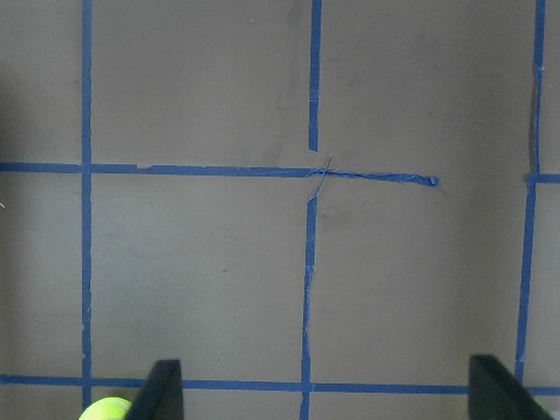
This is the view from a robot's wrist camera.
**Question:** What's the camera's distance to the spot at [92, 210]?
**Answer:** 512 mm

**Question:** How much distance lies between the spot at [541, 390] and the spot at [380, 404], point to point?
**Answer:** 180 mm

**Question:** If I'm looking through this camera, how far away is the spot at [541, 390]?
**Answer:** 527 mm

